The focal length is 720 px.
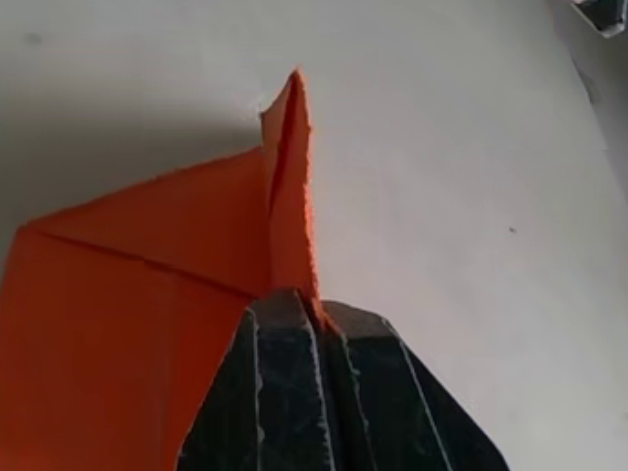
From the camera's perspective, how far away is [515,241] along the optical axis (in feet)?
0.923

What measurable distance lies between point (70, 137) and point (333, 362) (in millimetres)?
118

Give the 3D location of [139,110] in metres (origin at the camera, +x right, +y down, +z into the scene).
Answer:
(-0.048, -0.034, 0.192)

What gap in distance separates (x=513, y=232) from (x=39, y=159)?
18.8cm

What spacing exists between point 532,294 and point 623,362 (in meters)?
0.050

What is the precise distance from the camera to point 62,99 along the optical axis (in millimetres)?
177

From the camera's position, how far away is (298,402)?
69mm

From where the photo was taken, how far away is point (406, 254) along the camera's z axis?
0.231m

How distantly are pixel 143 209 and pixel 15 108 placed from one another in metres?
0.042

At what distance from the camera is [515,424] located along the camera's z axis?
21.9 cm

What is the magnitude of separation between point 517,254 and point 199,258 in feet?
0.527

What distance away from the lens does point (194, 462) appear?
2.57 inches

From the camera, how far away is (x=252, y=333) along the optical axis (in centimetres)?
7.9

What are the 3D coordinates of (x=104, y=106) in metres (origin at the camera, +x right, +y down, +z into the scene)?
(-0.055, -0.034, 0.185)

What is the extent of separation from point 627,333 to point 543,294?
0.171ft

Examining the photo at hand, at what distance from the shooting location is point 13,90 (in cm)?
16.8

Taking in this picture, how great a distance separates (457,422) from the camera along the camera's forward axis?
0.070 meters

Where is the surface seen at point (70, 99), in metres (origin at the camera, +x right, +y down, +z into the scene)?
(-0.062, -0.035, 0.178)
